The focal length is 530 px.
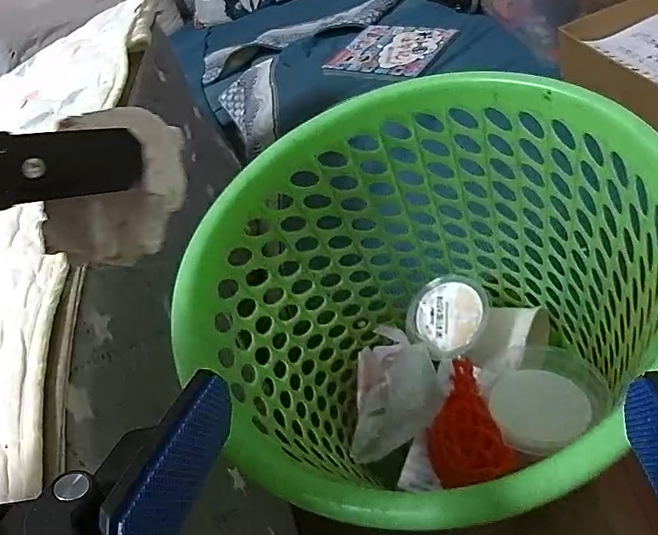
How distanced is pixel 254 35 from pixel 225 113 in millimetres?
333

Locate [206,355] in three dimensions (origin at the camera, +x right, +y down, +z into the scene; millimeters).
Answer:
(-61, 43, 251)

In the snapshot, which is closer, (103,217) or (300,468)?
(103,217)

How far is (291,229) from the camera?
34.5 centimetres

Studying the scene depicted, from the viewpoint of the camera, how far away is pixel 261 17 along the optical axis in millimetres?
1292

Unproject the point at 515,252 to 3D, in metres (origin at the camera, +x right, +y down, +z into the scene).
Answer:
(0.145, -0.011, 0.392)

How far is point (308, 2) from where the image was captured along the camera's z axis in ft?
4.125

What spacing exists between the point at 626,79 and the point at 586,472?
554 mm

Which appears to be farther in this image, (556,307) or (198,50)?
(198,50)

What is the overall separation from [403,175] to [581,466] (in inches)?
9.88

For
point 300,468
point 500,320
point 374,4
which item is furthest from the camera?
point 374,4

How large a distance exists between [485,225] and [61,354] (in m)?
0.304

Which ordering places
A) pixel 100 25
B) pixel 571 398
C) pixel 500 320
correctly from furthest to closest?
pixel 100 25 > pixel 500 320 > pixel 571 398

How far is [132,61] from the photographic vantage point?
0.453 metres

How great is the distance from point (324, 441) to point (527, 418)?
0.136m

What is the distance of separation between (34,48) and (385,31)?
4.097 feet

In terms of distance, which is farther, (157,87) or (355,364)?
(157,87)

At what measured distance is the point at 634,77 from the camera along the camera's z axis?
517mm

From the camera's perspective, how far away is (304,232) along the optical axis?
351 millimetres

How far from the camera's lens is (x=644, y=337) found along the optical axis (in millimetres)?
242

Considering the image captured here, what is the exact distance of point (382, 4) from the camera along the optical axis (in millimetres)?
1034

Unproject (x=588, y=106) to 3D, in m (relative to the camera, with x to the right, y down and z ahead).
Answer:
(0.145, -0.091, 0.261)

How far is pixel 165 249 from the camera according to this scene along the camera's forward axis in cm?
40.1
